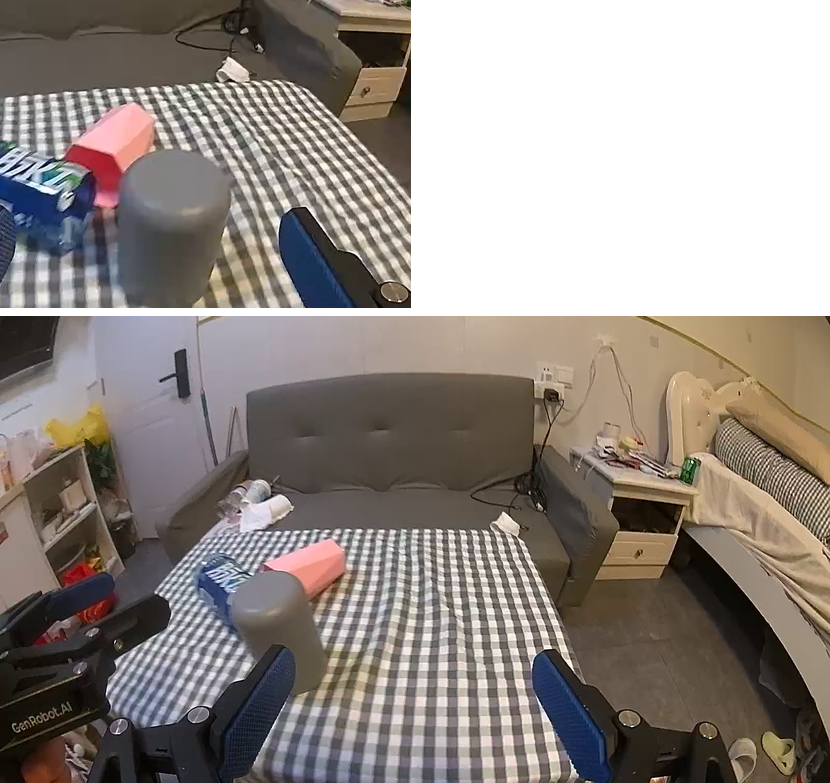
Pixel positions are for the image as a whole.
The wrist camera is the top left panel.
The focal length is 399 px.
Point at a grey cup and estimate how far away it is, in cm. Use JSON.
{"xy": [175, 229], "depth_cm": 21.4}
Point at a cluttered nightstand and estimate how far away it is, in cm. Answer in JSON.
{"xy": [375, 24], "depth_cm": 115.7}
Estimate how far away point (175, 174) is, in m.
0.237
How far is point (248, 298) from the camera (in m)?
0.265
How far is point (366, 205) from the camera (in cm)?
35.6
